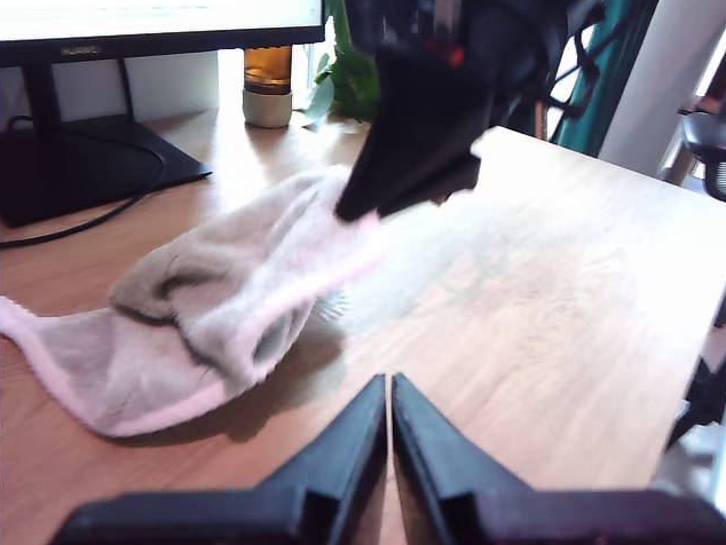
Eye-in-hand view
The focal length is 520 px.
Prompt: How far into the scene is the spot at (166, 142), counting from the camera?
Response: 550 mm.

Prompt: the spot at (408, 362) further from lens than the spot at (25, 502)
Response: Yes.

Prompt: How far from the camera would you say the spot at (249, 147) is?
Response: 589 mm.

Prompt: Verify: the spot at (116, 428) has smaller depth from the camera than the spot at (407, 344).
Response: Yes.

Prompt: How far is the spot at (1, 127) from where the picture was taken?
Response: 509 mm.

